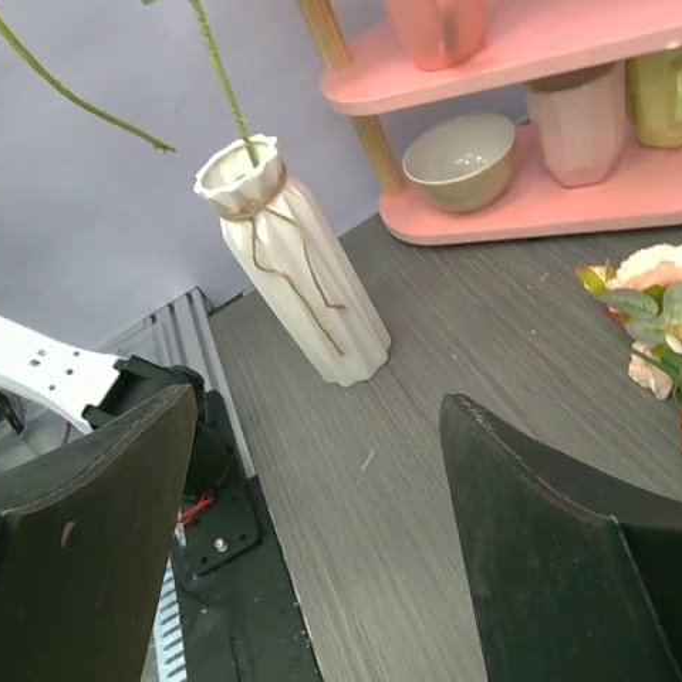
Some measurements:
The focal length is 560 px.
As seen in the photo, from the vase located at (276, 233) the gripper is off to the right.
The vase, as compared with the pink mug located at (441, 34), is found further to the left in the image.
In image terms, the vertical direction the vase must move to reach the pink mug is up.
